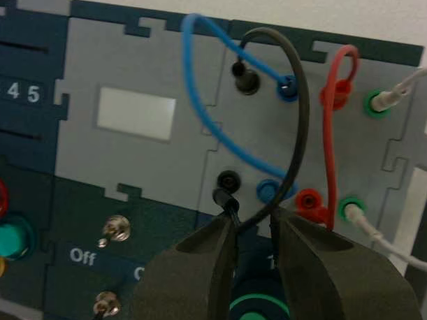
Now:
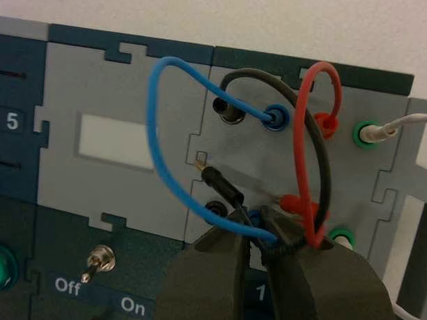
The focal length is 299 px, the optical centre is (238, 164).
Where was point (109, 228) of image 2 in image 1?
[124, 198]
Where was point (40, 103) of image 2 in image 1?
[61, 77]
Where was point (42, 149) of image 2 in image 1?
[62, 122]
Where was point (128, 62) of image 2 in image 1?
[147, 36]
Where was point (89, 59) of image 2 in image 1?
[109, 33]
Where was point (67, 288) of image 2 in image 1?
[82, 259]
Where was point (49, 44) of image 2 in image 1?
[71, 19]
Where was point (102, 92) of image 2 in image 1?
[121, 65]
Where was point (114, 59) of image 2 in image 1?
[134, 33]
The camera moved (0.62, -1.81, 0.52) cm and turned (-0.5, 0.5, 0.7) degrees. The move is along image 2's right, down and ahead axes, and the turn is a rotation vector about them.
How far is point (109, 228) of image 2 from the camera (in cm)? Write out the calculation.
Match in image 1: (124, 198)
Lens distortion: small
Corrected for the turn = (124, 198) rotated by (0.5, -0.5, -0.7) degrees = (122, 197)
Disparity in y = 197 - 228 = -31 px
Pixels from centre = 197 - 164 = 33 px
Depth = (focal length * move down - pixels from centre * move ahead) / disparity = (299 * (-1.81) - 33 * 0.52) / (-31) = (-541.19 - 17.16) / (-31) = -558.35 / (-31) = 18.0 cm
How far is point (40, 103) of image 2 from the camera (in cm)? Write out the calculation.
Match in image 1: (61, 77)
Lens distortion: small
Corrected for the turn = (61, 77) rotated by (0.5, -0.5, -0.7) degrees = (56, 76)
Disparity in y = 76 - 103 = -27 px
Pixels from centre = 76 - 164 = -88 px
Depth = (focal length * move down - pixels from centre * move ahead) / disparity = (299 * (-1.81) - (-88) * 0.52) / (-27) = (-541.19 - (-45.76)) / (-27) = -495.43 / (-27) = 18.3 cm
